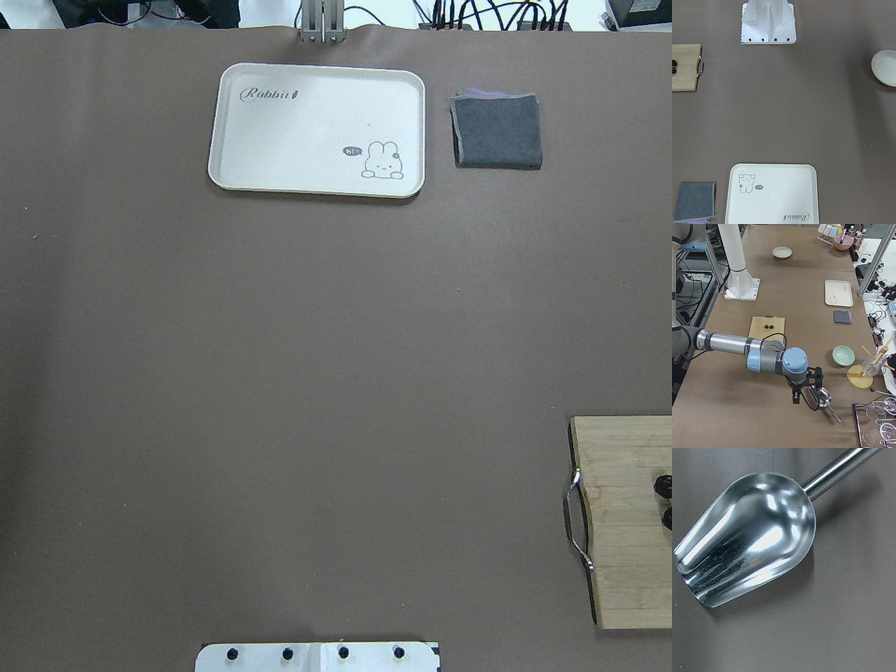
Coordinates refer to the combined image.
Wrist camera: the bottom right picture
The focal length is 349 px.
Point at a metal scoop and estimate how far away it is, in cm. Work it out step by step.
Pixel: (752, 541)
Endpoints: (770, 473), (810, 547)
Size in the image = sqrt((810 - 770)^2 + (547 - 473)^2) = 84 px
Real size ≈ 7.7 cm
Depth = focal length * real size / size in the image = 349 * 7.7 / 84 = 32.0 cm
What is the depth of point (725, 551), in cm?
33.5
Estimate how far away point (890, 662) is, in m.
0.345
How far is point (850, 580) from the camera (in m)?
0.352
